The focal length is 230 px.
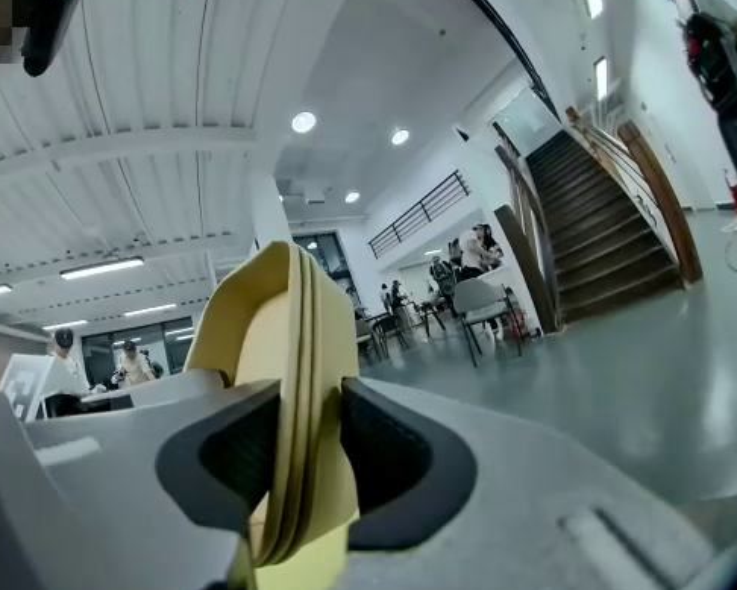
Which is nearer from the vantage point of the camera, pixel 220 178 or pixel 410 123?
pixel 220 178

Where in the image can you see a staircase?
[613,225]

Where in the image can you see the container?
(281,325)

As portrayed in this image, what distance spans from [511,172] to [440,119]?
3.67 metres

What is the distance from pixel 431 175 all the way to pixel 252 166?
230.67 inches

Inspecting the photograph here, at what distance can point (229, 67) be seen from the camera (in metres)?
0.87

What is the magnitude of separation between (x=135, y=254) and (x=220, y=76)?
268.3cm

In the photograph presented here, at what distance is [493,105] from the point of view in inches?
181.88

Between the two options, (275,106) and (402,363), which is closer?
(275,106)

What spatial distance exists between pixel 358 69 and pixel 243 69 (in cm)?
370.0

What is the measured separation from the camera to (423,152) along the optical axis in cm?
625.2

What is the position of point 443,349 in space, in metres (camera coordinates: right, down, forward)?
(1.039, 0.753, 3.178)

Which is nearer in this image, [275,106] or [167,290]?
[275,106]

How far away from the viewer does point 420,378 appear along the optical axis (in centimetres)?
250.1

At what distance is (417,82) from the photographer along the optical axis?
4009mm

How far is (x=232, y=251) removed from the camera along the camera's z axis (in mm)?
3092

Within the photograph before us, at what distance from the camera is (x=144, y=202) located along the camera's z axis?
60.62 inches

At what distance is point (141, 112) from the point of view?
0.78 meters

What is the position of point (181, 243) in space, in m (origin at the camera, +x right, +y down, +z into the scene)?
(-2.608, -0.679, 2.475)
